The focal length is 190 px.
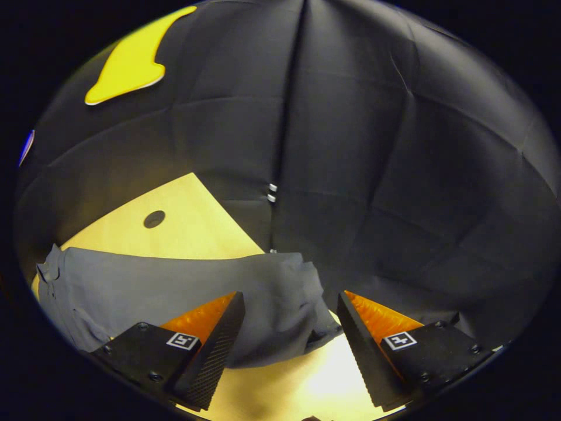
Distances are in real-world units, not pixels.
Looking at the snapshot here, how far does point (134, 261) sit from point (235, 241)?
0.197m

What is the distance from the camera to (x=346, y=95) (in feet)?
1.086

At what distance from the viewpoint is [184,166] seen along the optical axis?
0.459 metres

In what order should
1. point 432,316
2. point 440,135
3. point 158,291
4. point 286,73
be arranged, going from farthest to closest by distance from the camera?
point 432,316 → point 286,73 → point 440,135 → point 158,291

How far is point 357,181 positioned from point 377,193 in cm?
6.5

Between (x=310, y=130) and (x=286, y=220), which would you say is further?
(x=286, y=220)

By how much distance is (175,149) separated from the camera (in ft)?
1.298

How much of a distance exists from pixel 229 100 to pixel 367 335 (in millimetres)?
526

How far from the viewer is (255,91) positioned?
1.280 ft

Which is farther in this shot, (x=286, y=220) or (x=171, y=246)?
(x=286, y=220)

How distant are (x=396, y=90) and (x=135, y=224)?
65.8 centimetres

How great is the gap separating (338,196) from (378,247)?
0.780 ft

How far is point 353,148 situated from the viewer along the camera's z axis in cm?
40.7

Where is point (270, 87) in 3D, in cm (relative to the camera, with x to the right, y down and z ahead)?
(-3.1, -36.8, 39.5)

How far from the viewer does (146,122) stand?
28.2 centimetres

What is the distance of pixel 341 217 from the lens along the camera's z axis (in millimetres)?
544

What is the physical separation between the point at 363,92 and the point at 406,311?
0.904m

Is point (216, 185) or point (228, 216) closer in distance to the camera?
point (228, 216)

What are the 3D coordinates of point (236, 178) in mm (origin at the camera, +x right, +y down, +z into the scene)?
(-137, -114, 562)

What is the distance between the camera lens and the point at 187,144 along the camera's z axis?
0.410 meters

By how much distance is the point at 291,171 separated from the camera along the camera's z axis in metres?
0.537

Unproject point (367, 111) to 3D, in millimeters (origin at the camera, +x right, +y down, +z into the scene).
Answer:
(190, -253, 331)

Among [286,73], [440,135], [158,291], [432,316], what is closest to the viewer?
[158,291]
